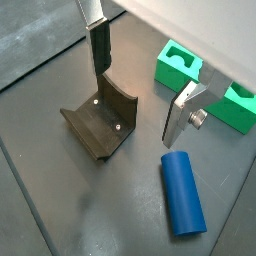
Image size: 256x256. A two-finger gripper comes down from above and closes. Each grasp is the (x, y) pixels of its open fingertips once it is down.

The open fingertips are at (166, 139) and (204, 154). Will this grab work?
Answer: No

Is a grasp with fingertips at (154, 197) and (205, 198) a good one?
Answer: Yes

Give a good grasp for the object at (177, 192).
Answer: [[159, 196], [198, 191]]

